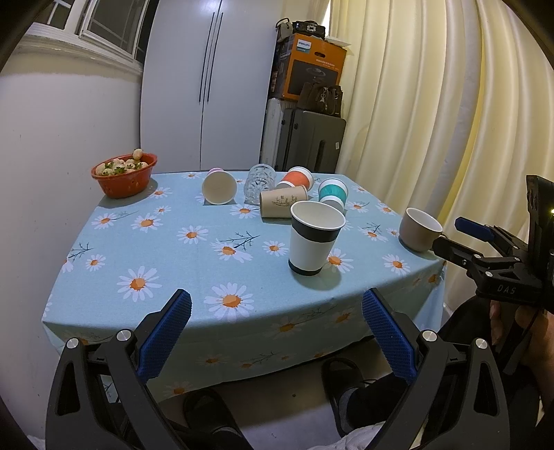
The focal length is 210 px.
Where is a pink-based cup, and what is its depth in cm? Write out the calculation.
Location: (219, 187)
Endpoints: (211, 204), (227, 172)
Span in the image = √((227 − 211)² + (204 − 172)²) = 36 px
Physical span ≈ 7.7 cm
Depth = focal length × physical span ÷ span in the image = 210 × 7.7 ÷ 36 = 44.9 cm
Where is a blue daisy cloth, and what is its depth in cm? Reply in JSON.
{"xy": [173, 249], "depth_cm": 31.2}
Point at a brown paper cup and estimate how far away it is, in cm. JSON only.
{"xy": [282, 205], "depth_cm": 40.3}
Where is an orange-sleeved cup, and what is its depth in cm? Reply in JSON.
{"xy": [298, 179], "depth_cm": 49.0}
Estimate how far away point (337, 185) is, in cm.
47.1
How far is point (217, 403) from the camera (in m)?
0.397
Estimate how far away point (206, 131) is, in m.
1.489
